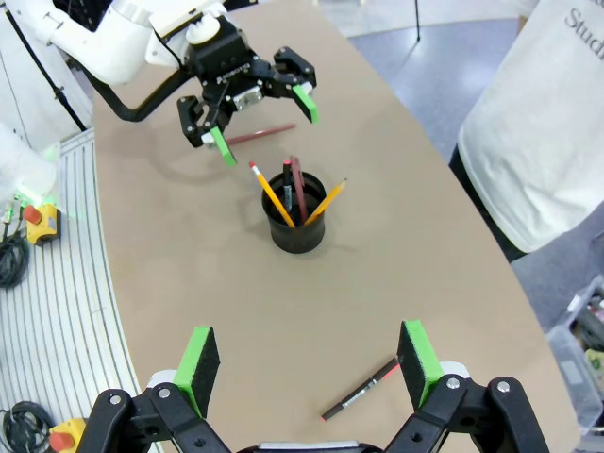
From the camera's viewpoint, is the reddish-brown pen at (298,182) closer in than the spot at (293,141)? yes
